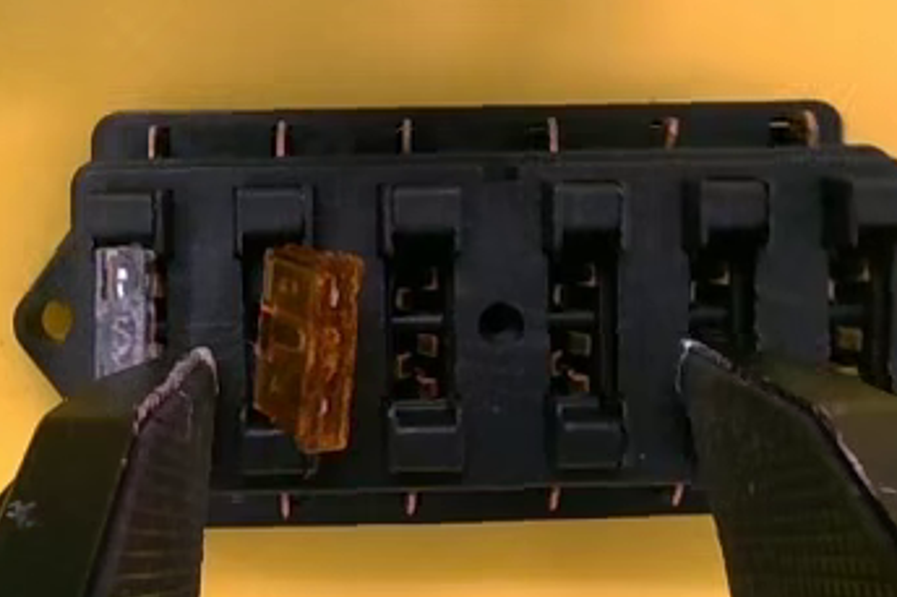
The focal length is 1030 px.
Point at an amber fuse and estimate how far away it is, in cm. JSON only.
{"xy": [308, 348], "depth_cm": 9.9}
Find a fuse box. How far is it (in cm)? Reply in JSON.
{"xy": [494, 314], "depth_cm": 10.4}
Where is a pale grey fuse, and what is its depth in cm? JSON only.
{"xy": [126, 314], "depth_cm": 10.3}
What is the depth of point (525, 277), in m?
0.103
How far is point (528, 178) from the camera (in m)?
0.104
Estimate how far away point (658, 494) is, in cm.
11.5
